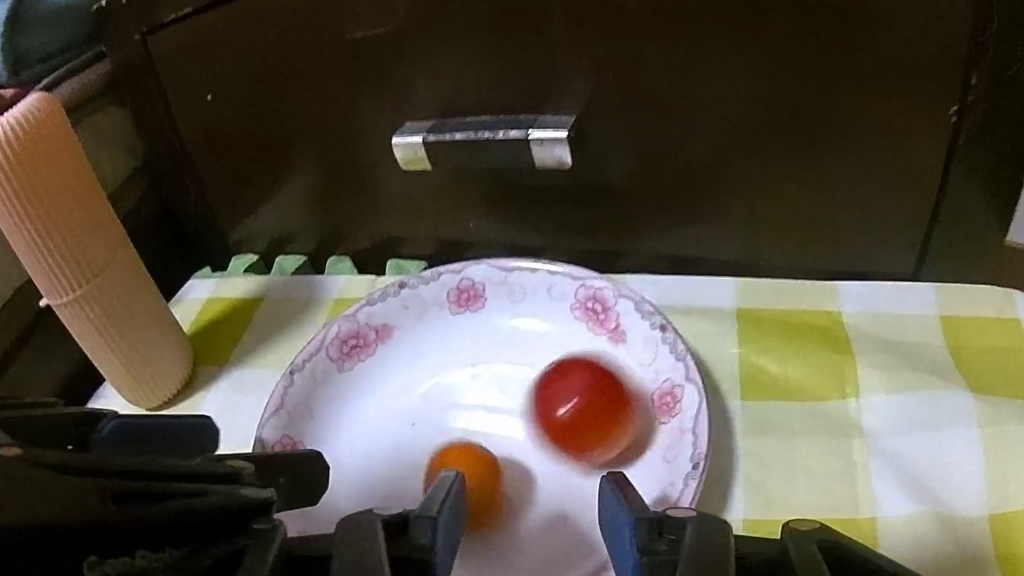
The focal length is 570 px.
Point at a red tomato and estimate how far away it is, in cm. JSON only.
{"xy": [585, 408], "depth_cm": 21.0}
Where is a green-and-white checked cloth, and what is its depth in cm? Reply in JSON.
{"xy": [893, 403], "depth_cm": 21.7}
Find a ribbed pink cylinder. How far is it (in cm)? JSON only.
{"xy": [78, 257], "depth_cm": 21.1}
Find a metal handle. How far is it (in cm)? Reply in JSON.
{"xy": [484, 142], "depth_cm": 25.5}
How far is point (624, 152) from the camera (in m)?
0.259
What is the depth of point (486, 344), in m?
0.274
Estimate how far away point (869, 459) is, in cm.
20.5
